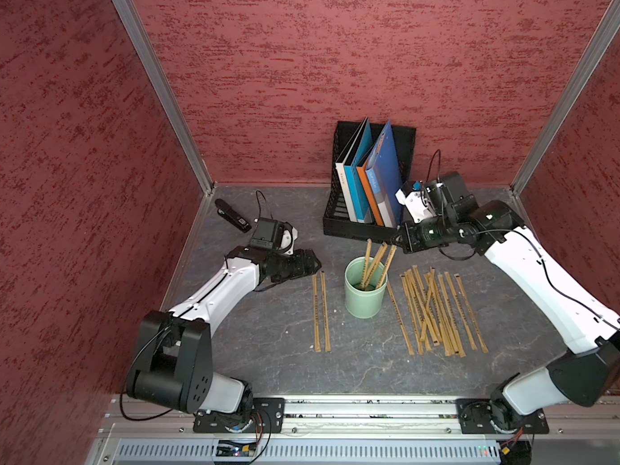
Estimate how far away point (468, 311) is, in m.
0.921
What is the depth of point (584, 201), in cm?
92.2
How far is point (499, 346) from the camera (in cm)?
86.4
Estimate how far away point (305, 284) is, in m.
0.972
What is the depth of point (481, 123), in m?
1.051
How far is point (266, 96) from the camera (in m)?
0.978
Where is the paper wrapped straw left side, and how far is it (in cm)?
(327, 348), 85.5 cm
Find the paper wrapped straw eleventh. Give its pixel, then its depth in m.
(435, 341), 0.850 m
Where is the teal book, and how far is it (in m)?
(357, 181), 0.896 m
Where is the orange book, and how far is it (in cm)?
(361, 170), 86.7 cm
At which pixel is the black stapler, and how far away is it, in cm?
(224, 208), 111.0 cm
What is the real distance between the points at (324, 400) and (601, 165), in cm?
94.1
